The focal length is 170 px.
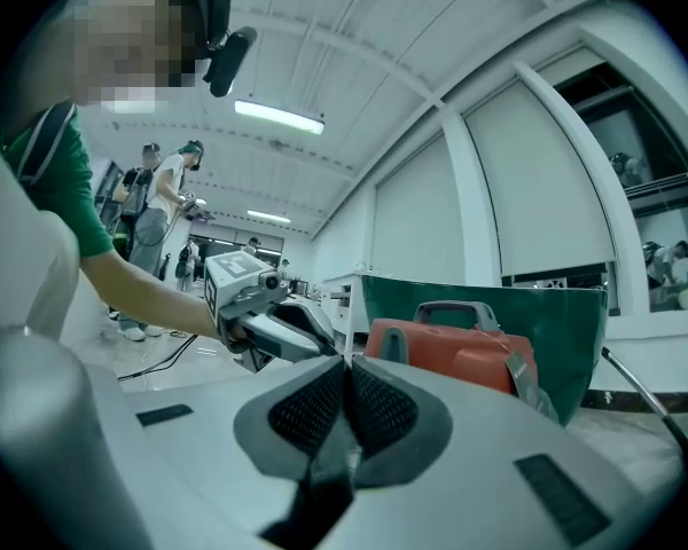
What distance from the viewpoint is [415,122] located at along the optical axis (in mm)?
1694

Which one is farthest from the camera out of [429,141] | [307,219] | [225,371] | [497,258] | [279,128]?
[307,219]

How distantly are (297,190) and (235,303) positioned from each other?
423.2cm

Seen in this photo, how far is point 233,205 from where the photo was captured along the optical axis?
14.703 feet

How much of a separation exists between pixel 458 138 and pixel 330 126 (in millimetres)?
1740

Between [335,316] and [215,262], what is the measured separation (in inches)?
68.45

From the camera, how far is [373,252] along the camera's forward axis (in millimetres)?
2586

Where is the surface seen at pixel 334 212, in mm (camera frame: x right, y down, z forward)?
(-259, -1605, 4299)

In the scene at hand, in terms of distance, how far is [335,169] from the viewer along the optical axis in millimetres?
2802

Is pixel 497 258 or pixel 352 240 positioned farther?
pixel 352 240

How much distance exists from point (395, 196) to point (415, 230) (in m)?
0.79

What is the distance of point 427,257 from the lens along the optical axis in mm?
1650

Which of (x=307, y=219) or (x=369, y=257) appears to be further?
(x=307, y=219)

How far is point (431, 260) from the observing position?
1.59 m

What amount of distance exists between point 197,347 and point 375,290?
1.23m

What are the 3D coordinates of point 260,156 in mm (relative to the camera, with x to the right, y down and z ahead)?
(-1566, -2190, 2688)

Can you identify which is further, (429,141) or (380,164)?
(380,164)

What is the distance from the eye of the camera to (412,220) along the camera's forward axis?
6.345ft

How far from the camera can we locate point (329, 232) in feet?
14.40

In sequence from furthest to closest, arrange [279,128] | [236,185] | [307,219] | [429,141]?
1. [307,219]
2. [236,185]
3. [279,128]
4. [429,141]

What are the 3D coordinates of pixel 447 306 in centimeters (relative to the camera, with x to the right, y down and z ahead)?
(15.8, 4.9, 23.8)

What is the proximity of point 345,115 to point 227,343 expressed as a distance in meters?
2.76

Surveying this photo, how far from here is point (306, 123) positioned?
1715mm
